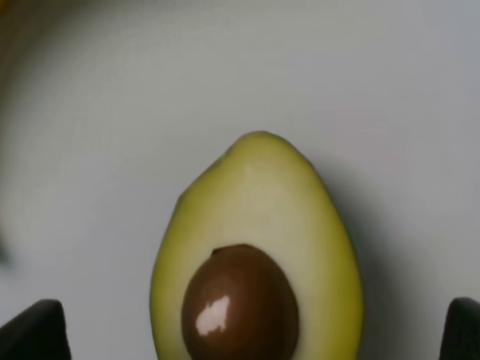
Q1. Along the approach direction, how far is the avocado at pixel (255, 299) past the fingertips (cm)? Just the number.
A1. 1.5

